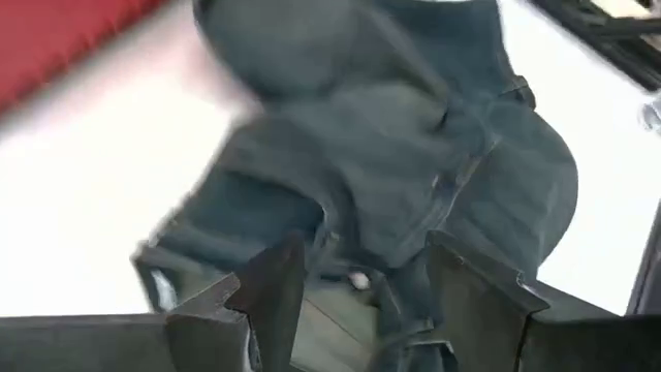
If the gripper were to line up with the cloth at [414, 155], would it shift left or right?
Answer: I'm going with right.
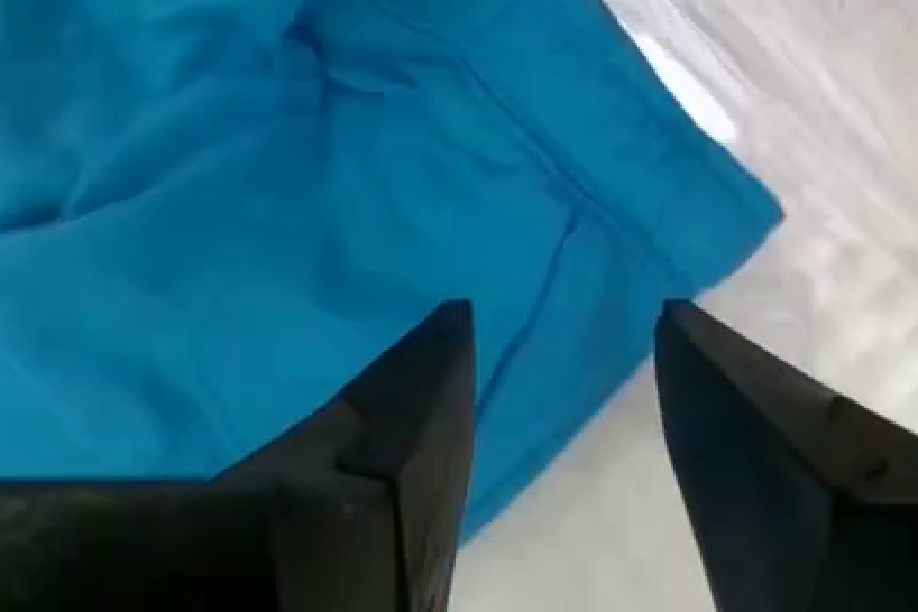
If the gripper were to line up with the teal cloth at [223, 162], would it shift left or right?
Answer: I'm going with left.
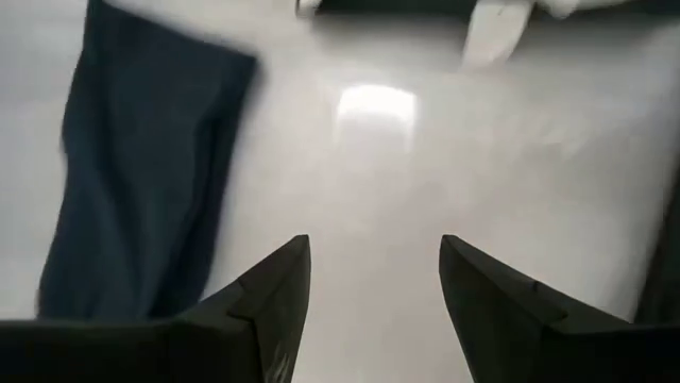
If the gripper were to line up with the garment at [138, 182], would it shift left or right?
Answer: I'm going with left.
